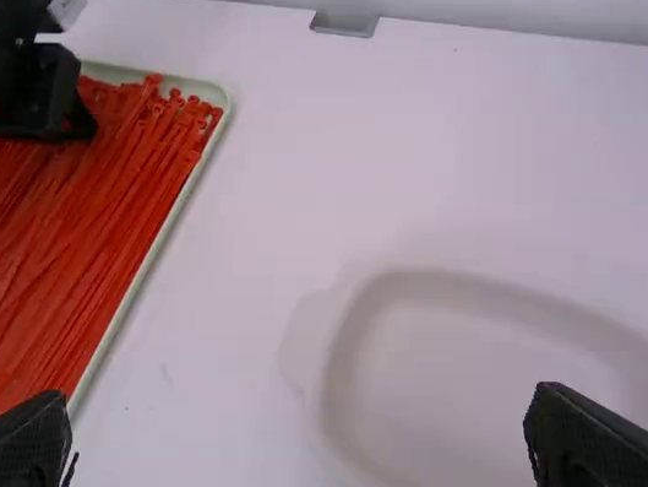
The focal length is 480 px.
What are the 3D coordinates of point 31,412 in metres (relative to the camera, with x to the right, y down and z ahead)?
(-0.050, 0.029, 0.080)

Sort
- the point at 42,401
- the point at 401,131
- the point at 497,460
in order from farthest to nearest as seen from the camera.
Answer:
the point at 401,131 > the point at 497,460 > the point at 42,401

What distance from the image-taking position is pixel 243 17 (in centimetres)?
49.3

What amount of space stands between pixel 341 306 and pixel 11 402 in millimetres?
239

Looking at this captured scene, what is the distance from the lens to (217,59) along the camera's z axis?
466 millimetres

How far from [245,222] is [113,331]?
0.126 m

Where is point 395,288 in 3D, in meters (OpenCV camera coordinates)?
(0.046, 0.030, 0.318)

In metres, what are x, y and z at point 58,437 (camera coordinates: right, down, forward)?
(-0.050, 0.037, 0.088)

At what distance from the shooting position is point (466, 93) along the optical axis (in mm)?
415

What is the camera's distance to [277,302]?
0.343 m

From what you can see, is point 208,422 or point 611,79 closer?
point 208,422

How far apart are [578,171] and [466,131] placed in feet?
0.290

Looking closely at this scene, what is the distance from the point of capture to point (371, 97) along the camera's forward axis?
0.423m

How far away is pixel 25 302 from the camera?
1.157 feet

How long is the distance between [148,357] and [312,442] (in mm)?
141

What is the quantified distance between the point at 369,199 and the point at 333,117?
9.0 centimetres

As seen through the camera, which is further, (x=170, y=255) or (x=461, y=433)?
(x=170, y=255)

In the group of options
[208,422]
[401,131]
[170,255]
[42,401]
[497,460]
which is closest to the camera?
[42,401]

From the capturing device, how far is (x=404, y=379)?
12.16 inches

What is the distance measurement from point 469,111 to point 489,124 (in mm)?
21

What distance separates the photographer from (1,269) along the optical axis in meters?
0.368

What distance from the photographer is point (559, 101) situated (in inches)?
15.80

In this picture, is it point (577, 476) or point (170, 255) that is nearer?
point (577, 476)
